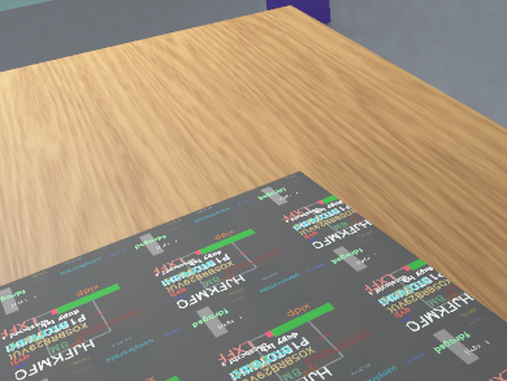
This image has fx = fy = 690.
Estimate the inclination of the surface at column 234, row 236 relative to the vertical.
90°
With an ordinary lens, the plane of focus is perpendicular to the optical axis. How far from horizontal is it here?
59°
